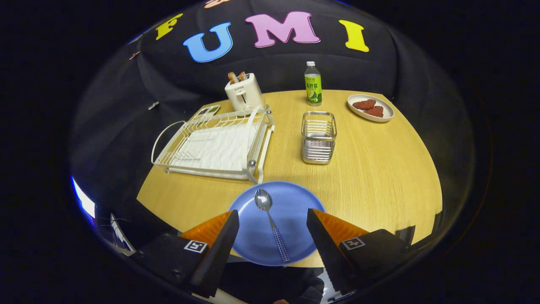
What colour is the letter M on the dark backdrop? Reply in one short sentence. The letter M is pink.
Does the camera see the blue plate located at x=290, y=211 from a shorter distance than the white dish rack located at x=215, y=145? Yes
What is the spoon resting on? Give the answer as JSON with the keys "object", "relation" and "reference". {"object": "spoon", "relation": "on", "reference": "blue plate"}
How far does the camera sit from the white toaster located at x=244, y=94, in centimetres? 44.9 centimeters
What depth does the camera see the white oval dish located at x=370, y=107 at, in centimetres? 40.1 centimeters
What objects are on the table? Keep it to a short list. Dish rack, toaster, bottle, metal basket, two plates, spoon
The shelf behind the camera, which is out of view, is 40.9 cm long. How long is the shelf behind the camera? 40.9 cm
